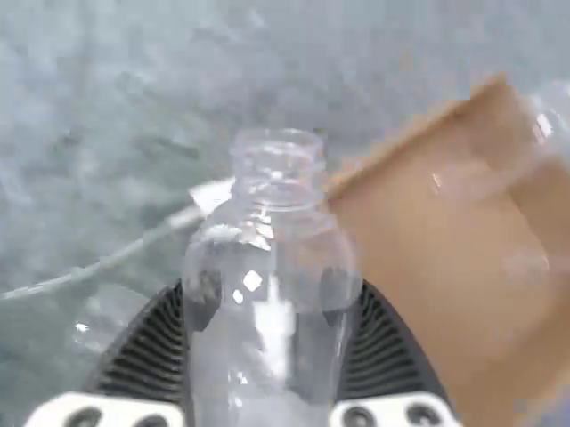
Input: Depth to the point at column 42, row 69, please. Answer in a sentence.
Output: The z-distance from the camera to the point at column 42, row 69 is 234 mm.
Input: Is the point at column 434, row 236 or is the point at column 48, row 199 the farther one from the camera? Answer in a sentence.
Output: When the point at column 434, row 236 and the point at column 48, row 199 are compared by camera distance, the farther is the point at column 434, row 236.
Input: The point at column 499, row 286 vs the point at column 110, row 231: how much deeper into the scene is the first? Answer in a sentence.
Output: In this image, the point at column 499, row 286 is behind the point at column 110, row 231 by roughly 51 mm.
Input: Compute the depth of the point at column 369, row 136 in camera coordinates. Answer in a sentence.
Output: Looking through the camera, the point at column 369, row 136 is about 269 mm away.
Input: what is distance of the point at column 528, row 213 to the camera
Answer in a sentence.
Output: The picture puts the point at column 528, row 213 at a depth of 295 mm.
